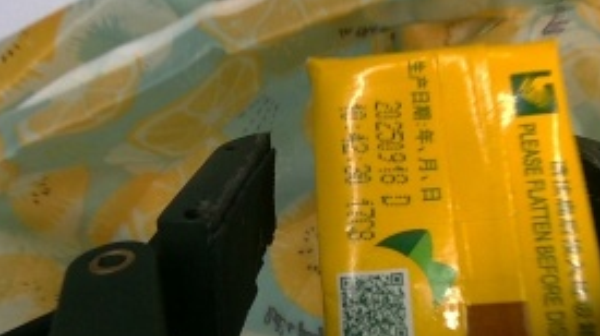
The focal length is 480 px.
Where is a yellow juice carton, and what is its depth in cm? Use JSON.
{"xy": [465, 302], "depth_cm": 6.3}
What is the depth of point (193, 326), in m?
0.070
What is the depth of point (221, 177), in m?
0.081
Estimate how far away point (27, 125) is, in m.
0.117
